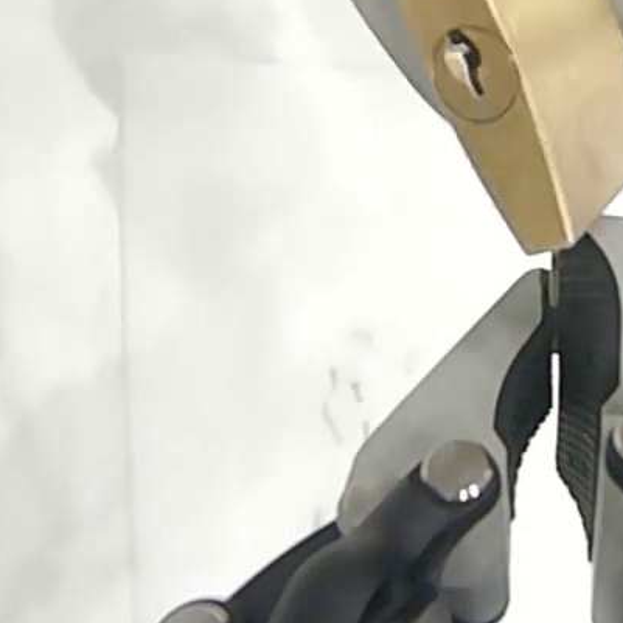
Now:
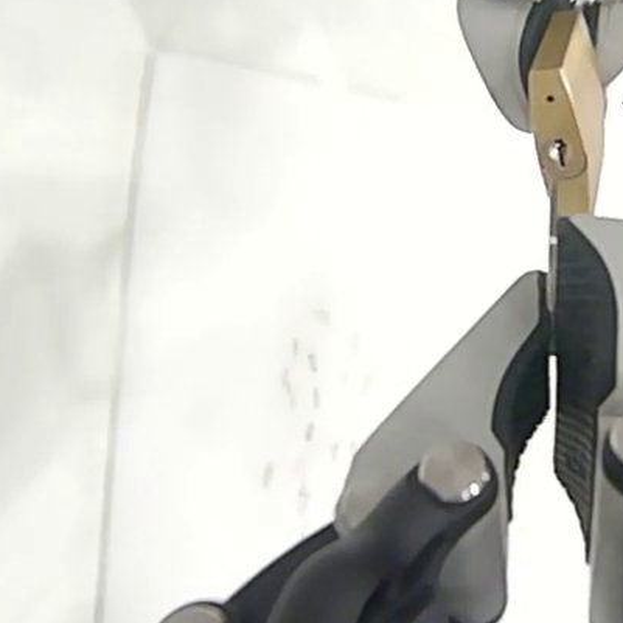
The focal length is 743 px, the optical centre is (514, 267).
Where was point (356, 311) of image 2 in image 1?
[404, 328]
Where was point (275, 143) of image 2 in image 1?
[284, 144]
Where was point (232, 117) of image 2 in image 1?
[227, 119]
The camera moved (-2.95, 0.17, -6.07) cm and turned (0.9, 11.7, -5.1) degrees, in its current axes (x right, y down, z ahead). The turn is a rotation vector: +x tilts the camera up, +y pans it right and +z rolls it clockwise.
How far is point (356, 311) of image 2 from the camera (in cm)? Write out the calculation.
Match in image 1: (404, 328)
Lens distortion: small
Corrected for the turn = (404, 328) rotated by (-0.9, -11.7, 5.1) degrees = (236, 326)
Parallax in x = 236 - 356 = -120 px
Pixels from centre = 236 - 514 = -278 px
Depth = (focal length * move right - pixels from centre * move ahead) / parallax = (743 * (-2.95) - (-278) * (-6.07)) / (-120) = (-2191.85 - 1687.46) / (-120) = -3879.31 / (-120) = 32.3 cm
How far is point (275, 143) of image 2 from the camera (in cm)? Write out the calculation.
Match in image 1: (284, 144)
Lens distortion: small
Corrected for the turn = (284, 144) rotated by (-0.9, -11.7, 5.1) degrees = (118, 117)
Parallax in x = 118 - 275 = -157 px
Pixels from centre = 118 - 514 = -396 px
Depth = (focal length * move right - pixels from centre * move ahead) / parallax = (743 * (-2.95) - (-396) * (-6.07)) / (-157) = (-2191.85 - 2403.72) / (-157) = -4595.57 / (-157) = 29.3 cm
